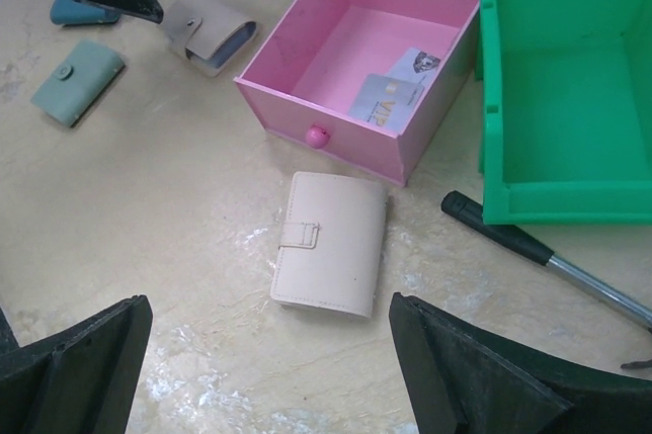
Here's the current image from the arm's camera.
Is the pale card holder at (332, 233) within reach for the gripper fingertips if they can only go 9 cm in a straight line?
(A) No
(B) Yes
(A)
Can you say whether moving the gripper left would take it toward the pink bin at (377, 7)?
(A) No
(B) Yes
(A)
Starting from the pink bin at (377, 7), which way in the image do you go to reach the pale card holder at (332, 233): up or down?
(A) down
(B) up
(A)
